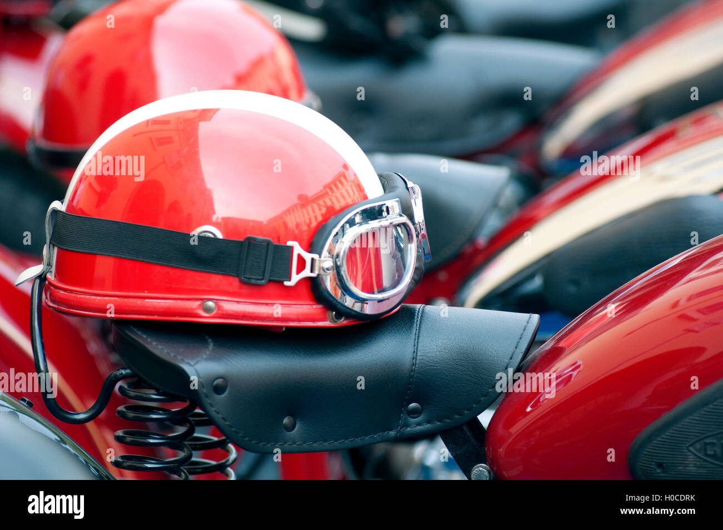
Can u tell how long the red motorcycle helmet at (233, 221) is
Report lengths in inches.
The true length of the red motorcycle helmet at (233, 221), not its pixel size, is 11.0 inches.
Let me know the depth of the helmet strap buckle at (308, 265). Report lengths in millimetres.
The distance from the camera to the helmet strap buckle at (308, 265) is 848 millimetres.
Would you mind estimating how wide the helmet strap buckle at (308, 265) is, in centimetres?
In reality, the helmet strap buckle at (308, 265) is 3.0 centimetres wide.
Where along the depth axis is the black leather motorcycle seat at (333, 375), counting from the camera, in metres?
Along the camera's viewing axis, the black leather motorcycle seat at (333, 375) is 0.848 metres out.
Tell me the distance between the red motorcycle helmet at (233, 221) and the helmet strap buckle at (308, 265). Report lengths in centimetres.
Taking depth into account, the red motorcycle helmet at (233, 221) and the helmet strap buckle at (308, 265) are 6.4 centimetres apart.
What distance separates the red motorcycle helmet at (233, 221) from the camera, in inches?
The red motorcycle helmet at (233, 221) is at a depth of 33.3 inches.
